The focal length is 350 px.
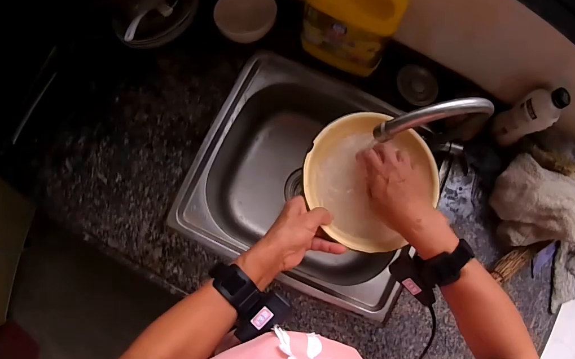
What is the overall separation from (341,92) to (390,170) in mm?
278

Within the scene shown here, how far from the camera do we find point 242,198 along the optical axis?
2.346 feet

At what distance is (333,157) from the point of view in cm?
47.2

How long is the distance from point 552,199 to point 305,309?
0.45 metres

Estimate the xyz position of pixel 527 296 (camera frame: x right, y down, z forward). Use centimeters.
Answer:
(47.5, 22.7, 54.0)

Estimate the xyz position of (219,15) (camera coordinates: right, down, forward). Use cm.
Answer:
(-12.2, -29.3, 56.2)

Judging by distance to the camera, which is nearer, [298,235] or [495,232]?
[298,235]

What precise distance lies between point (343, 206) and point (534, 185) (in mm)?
339

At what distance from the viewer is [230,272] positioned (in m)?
0.37

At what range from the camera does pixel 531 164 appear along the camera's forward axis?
498mm

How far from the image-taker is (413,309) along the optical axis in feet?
1.76

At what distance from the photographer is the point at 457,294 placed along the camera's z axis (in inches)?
13.17

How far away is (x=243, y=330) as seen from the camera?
0.35 metres

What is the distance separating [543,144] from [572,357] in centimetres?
48.9

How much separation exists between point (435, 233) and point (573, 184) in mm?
360

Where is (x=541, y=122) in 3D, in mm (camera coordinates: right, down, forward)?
(404, -98, 443)

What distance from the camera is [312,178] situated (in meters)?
0.46

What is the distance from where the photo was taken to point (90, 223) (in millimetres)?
545

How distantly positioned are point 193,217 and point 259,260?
22.3 cm
